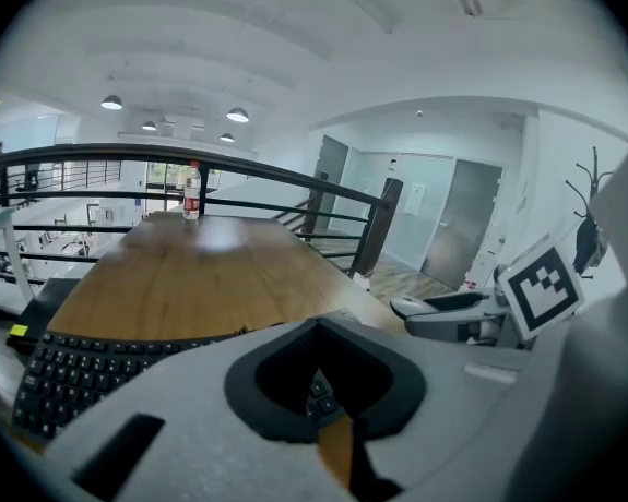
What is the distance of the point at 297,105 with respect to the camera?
290.5 cm

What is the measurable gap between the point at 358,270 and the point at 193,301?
1.84 metres

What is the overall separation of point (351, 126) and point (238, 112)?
270.2 cm

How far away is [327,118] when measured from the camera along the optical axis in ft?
7.25

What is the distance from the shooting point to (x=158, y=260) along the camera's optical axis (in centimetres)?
28.1

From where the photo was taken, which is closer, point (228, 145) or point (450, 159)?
point (450, 159)

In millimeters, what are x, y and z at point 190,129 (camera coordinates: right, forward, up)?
(-4291, 4038, 4176)

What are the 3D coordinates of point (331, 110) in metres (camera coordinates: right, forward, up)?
(0.284, 2.103, 2.224)

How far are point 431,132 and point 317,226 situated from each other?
3427 millimetres

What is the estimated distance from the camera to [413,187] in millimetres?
3079

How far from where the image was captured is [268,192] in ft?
7.33

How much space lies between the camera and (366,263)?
1.85m

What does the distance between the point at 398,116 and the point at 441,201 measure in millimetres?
2197

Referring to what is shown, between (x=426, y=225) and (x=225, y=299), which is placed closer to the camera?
(x=225, y=299)

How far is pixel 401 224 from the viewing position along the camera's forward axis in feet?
11.11

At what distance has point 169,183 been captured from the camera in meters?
5.01

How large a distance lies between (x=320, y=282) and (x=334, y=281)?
41mm

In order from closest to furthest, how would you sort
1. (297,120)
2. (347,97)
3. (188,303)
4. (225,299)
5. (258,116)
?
(188,303)
(225,299)
(347,97)
(297,120)
(258,116)

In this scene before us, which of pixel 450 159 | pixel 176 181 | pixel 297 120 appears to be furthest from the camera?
pixel 176 181

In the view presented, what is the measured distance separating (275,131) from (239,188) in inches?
125.83

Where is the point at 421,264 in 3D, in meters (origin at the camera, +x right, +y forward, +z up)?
(2.227, 3.096, -0.304)

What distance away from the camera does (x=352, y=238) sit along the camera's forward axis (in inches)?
61.58

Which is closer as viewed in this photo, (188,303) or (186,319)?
(186,319)
